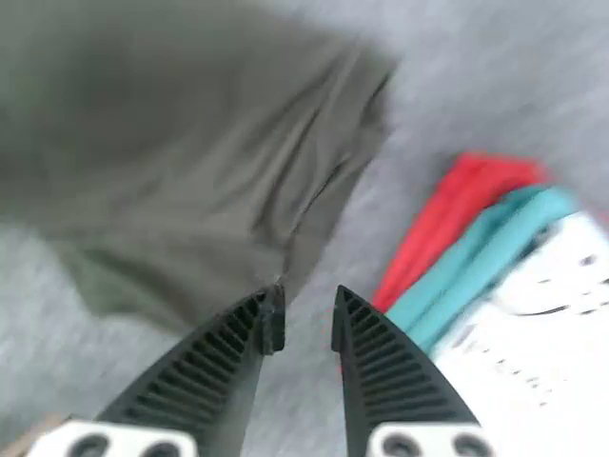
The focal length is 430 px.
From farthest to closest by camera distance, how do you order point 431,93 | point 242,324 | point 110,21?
point 431,93 > point 110,21 > point 242,324

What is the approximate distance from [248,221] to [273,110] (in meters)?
0.066

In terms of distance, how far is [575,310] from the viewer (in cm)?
25.2

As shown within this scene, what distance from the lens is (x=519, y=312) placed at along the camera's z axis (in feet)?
0.799

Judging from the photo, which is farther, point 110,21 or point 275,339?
point 110,21

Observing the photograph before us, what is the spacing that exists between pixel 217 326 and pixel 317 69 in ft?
0.595

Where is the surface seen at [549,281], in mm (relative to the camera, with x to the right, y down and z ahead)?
(132, 29, 242)

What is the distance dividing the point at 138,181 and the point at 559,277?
9.59 inches

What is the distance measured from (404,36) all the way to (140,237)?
19.3 cm

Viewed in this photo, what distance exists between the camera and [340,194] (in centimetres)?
26.2

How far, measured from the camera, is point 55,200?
239 millimetres

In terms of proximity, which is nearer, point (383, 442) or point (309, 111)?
point (383, 442)

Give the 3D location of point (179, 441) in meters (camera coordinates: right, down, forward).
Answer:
(-0.022, 0.035, 0.072)

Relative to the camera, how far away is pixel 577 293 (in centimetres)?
24.8

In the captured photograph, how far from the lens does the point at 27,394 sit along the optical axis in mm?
260

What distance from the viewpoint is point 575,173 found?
28.1 centimetres

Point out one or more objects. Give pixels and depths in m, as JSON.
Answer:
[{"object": "olive shirt", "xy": [172, 162], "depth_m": 0.245}]

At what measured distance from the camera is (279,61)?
24.4cm
